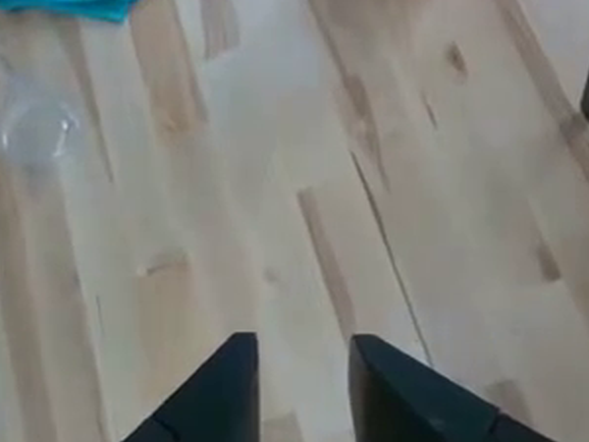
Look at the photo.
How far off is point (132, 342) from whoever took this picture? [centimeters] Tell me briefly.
In camera coordinates, point (132, 342) has a depth of 44.4 centimeters.

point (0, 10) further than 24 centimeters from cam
yes

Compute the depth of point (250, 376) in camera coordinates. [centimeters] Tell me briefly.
Seen from the camera, point (250, 376) lies at a depth of 8.6 centimeters.

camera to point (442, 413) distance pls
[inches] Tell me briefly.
From the lens, point (442, 413) is about 3.0 inches away.

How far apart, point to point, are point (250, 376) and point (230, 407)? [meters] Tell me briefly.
The distance separating point (250, 376) and point (230, 407) is roughly 0.012 meters.

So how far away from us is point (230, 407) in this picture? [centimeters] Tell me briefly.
From the viewpoint of this photo, point (230, 407) is 7.5 centimeters away.

